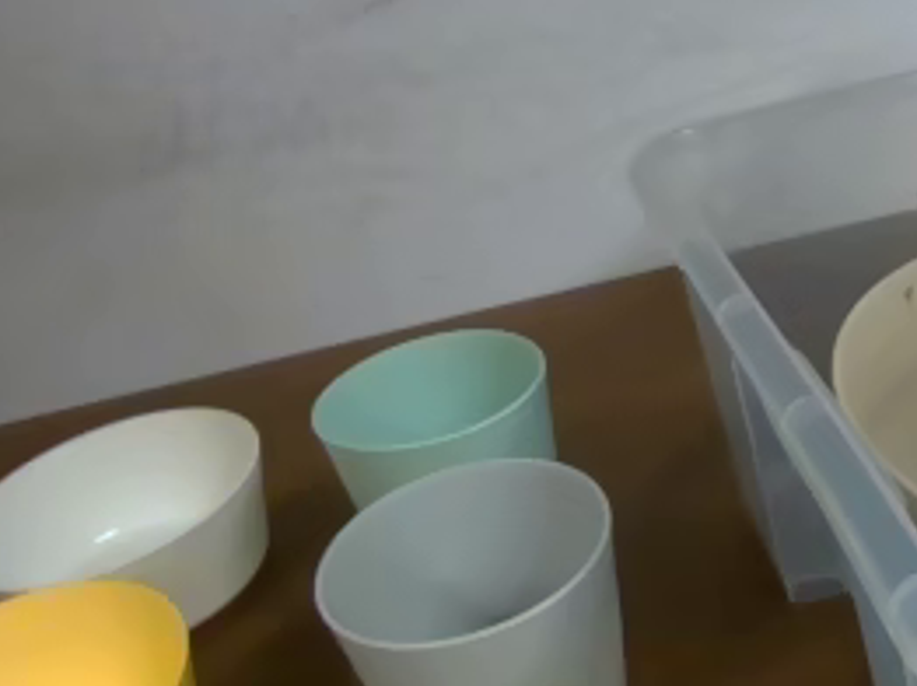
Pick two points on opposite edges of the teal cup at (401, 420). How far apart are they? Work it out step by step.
Physical span ≈ 7.5 cm
Opposite edges: (324, 441), (544, 382)
Span in pixels = sqrt((544 - 324)^2 + (441 - 382)^2) = 228 px
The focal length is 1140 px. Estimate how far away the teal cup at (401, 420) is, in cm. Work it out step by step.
Distance = focal length * physical span / span in pixels = 1140 * 7.5 / 228 = 37.5 cm
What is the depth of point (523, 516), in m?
0.322
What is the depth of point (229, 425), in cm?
46.8
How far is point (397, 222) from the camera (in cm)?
60.5
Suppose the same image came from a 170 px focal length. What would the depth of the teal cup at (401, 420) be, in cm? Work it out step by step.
Distance = focal length * physical span / span in pixels = 170 * 7.5 / 228 = 5.6 cm
